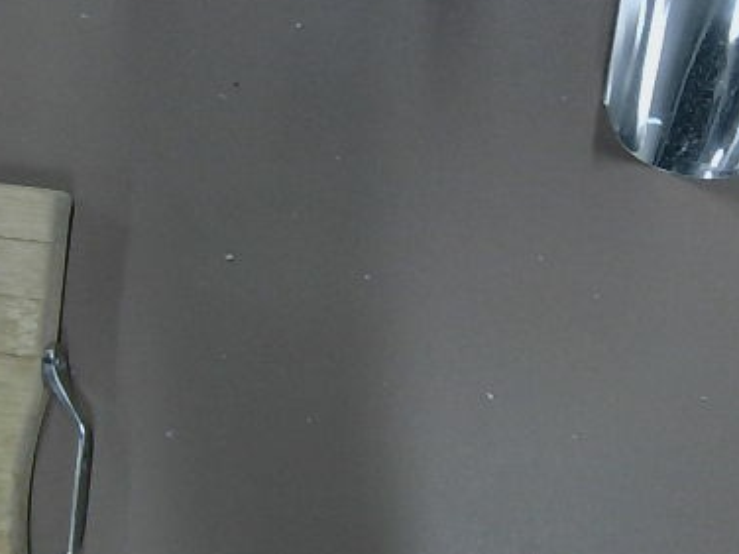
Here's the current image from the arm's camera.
What distance separates the surface at [439, 299] from the camera? (in cm) Number only.
36.2
i need the depth for the surface at [193, 476]
(in cm) Number only.
37.5
How far away does the surface at [649, 281] sit from the point where this was shot? (in cm) Number only.
35.2
From this vantage point, how far off is the surface at [396, 482]? (in cm) Number only.
36.6
What's the range from the camera to the surface at [341, 319]? (in cm) Number only.
36.6
Camera distance of the surface at [32, 16]? (in cm) Number only.
37.6
